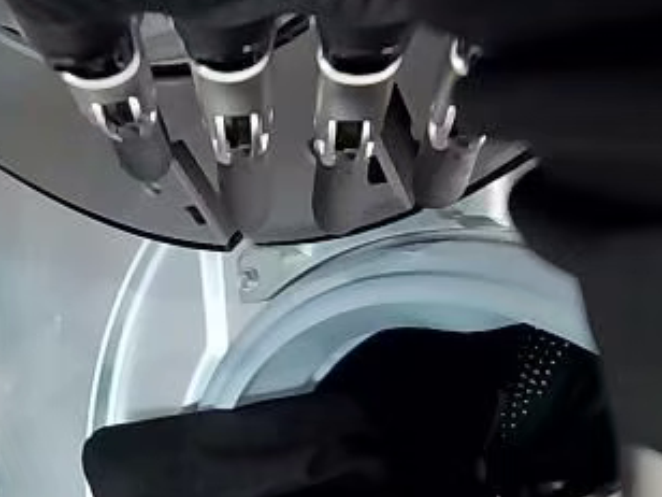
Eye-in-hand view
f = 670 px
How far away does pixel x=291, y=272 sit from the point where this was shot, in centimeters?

32.6 centimeters.

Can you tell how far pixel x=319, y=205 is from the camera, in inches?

7.9 inches.

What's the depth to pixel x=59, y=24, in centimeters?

9.5 centimeters.

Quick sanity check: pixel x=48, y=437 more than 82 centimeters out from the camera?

Nope.

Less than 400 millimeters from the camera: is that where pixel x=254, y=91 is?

Yep.

